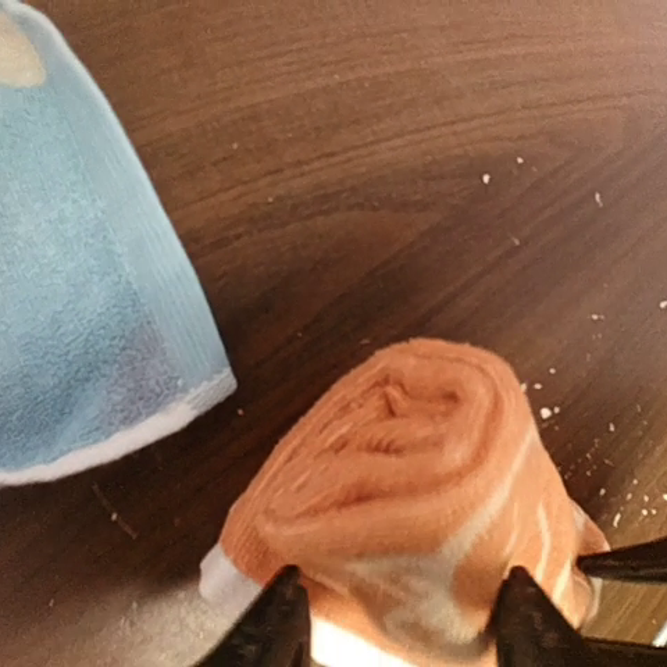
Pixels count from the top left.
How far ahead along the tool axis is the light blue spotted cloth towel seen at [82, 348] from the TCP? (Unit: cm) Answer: 2.5 cm.
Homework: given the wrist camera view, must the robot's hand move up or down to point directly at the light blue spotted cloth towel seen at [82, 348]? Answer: It's up.
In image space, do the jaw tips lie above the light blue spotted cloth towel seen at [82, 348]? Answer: No.
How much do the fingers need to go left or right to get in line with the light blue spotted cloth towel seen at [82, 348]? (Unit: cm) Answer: Should be 8.0 cm left.
